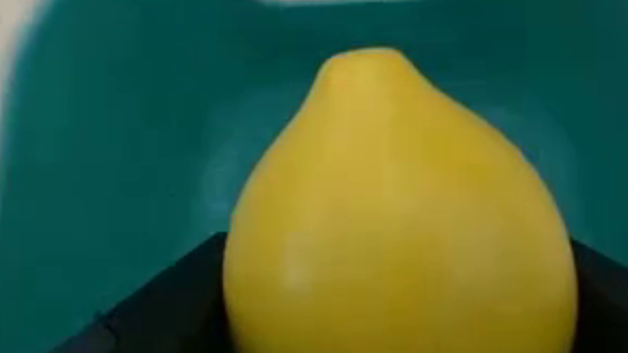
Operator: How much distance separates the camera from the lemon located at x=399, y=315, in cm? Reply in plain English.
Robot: Looking through the camera, the lemon located at x=399, y=315 is about 6.9 cm away.
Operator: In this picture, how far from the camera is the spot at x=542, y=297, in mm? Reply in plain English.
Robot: The spot at x=542, y=297 appears at a camera distance of 75 mm.
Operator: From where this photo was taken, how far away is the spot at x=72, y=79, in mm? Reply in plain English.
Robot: Relative to the camera, the spot at x=72, y=79 sits at a depth of 124 mm.
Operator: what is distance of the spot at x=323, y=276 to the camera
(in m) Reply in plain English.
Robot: Measured from the camera, the spot at x=323, y=276 is 0.071 m away.
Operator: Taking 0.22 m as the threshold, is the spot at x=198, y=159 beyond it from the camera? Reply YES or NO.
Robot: NO
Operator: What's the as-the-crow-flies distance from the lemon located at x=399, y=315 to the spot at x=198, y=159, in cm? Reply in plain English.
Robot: In the real scene, the lemon located at x=399, y=315 and the spot at x=198, y=159 are separated by 9.5 cm, point to point.
